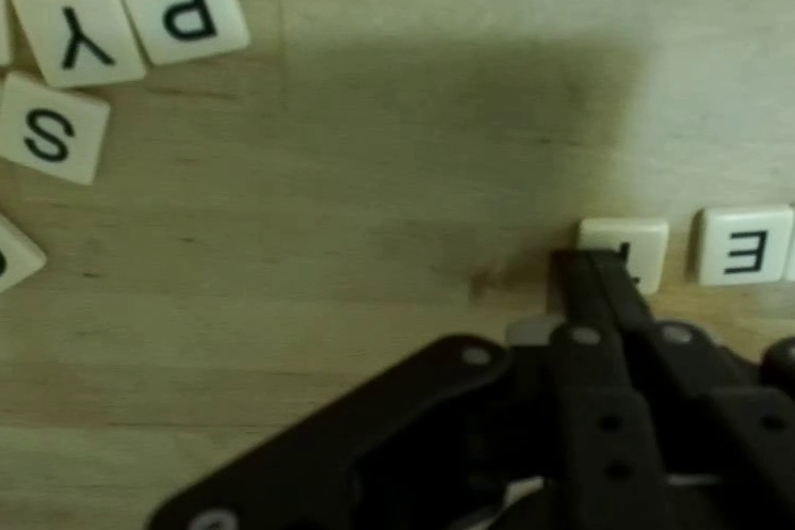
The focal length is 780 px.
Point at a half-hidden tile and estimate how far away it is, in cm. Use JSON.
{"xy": [643, 242], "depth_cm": 17.1}
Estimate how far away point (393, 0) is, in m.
0.14
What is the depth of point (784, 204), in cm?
16.7
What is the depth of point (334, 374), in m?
0.19
